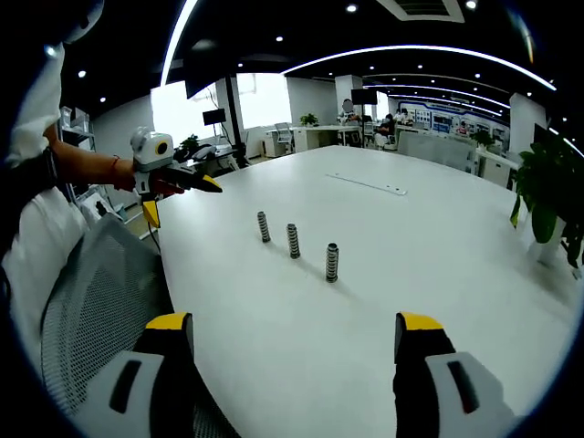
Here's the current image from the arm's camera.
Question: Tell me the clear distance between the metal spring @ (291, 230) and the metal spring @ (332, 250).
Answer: 0.063m

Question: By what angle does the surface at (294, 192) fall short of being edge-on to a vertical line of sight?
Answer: 90°

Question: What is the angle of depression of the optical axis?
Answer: 29°

